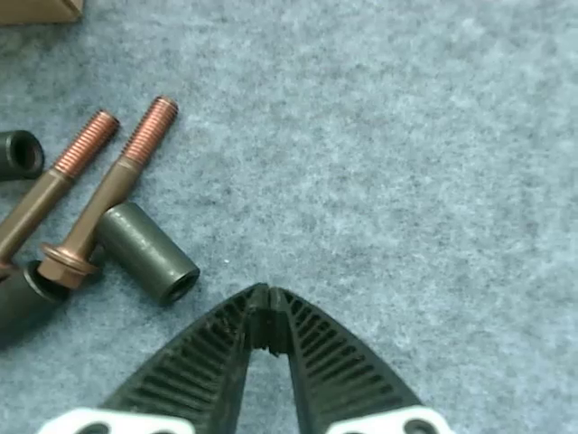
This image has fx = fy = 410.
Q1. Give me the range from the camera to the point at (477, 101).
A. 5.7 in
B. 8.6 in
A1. A

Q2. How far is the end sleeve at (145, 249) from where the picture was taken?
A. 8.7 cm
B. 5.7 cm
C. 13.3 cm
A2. C

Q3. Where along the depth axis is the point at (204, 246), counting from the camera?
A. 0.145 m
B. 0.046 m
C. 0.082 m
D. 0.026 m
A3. A

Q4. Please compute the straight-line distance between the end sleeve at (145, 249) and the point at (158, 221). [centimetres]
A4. 1.8 cm

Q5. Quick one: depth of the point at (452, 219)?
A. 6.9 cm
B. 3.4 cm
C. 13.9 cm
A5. C

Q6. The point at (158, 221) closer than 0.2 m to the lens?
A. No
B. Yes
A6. B

